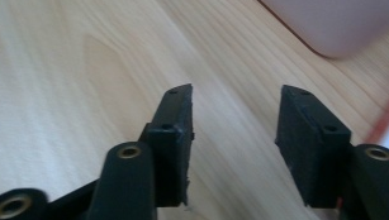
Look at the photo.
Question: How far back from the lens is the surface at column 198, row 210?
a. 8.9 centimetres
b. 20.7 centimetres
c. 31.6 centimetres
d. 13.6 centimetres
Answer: d

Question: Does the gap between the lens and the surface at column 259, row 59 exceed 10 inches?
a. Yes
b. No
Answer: b

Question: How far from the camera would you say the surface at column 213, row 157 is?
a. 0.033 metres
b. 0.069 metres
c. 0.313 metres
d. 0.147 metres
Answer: d

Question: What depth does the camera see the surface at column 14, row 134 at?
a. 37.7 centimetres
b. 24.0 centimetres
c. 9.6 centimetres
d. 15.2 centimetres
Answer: d

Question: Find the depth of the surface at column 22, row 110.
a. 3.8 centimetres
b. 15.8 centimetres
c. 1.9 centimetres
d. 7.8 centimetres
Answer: b

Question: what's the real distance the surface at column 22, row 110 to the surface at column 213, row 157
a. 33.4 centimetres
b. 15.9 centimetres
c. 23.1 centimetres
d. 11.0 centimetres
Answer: d

